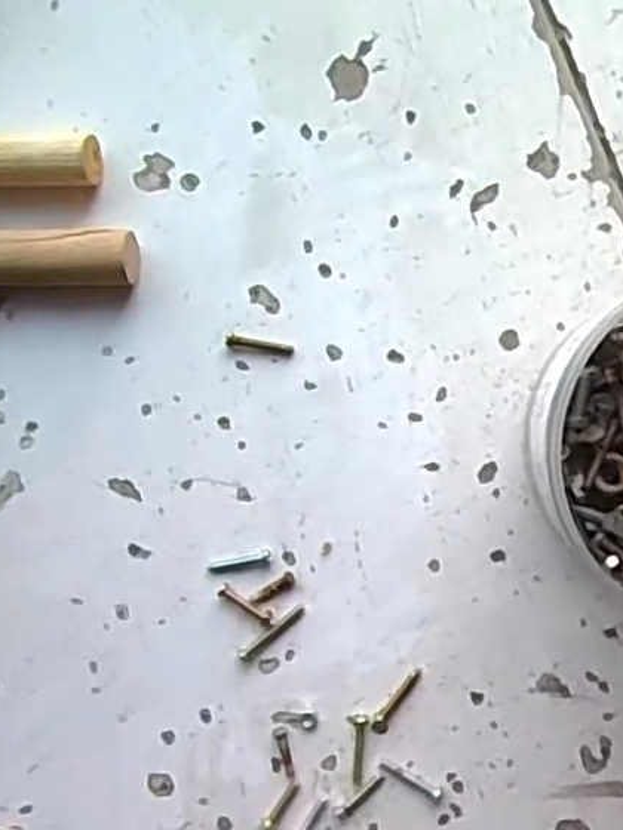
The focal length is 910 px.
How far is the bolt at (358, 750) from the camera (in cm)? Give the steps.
Opposite edges: (357, 712), (357, 789)
True size ≈ 3.1 cm
Size in pixels = 789 − 712 = 77 px
Distance = focal length × true size / size in pixels = 910 × 3.1 / 77 = 36.6 cm
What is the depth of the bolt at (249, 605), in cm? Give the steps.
Opposite edges: (221, 587), (272, 620)
True size ≈ 2.4 cm
Size in pixels = √((272 − 221)² + (620 − 587)²) = 61 px
Distance = focal length × true size / size in pixels = 910 × 2.4 / 61 = 35.8 cm
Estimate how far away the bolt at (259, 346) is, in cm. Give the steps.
Opposite edges: (225, 339), (294, 349)
True size ≈ 2.8 cm
Size in pixels = √((294 − 225)² + (349 − 339)²) = 70 px
Distance = focal length × true size / size in pixels = 910 × 2.8 / 70 = 36.4 cm
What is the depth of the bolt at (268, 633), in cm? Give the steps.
Opposite edges: (240, 660), (304, 606)
True size ≈ 3.4 cm
Size in pixels = √((304 − 240)² + (660 − 606)²) = 84 px
Distance = focal length × true size / size in pixels = 910 × 3.4 / 84 = 36.8 cm
